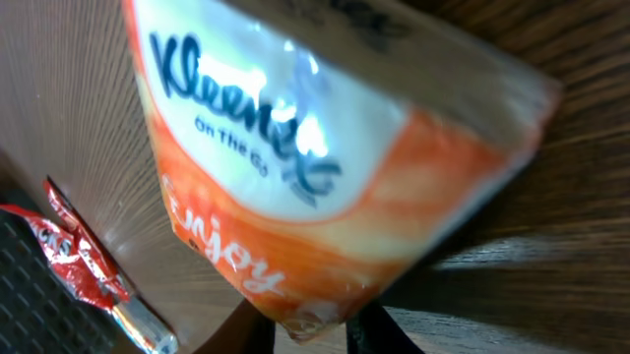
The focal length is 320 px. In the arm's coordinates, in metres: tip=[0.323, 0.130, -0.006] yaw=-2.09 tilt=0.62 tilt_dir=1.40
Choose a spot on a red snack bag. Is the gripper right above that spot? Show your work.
Red snack bag: at (57, 241)
Going straight down, the gripper lands at: (328, 272)
Offset right in the picture ≈ -0.334 m
Offset up in the picture ≈ -0.177 m (measured in the arm's xy plane; from this camera angle, the point appears above the landing spot)
Picture right, in the arm's axes = (cos(yaw), sin(yaw)) = (cos(-2.09), sin(-2.09)) = (-0.496, -0.868)
Picture up, in the arm's axes = (-sin(yaw), cos(yaw)) = (0.868, -0.496)
Move = offset right × picture right + offset up × picture up = -0.334 × (-0.496, -0.868) + (-0.177) × (0.868, -0.496) = (0.012, 0.378) m
New position = tip + move = (0.323, 0.130) + (0.012, 0.378) = (0.335, 0.508) m
Length of the move = √(0.012² + 0.378²) = 0.378 m
Lined up (within 0.02 m)? 0.378 ≥ 0.02, so no
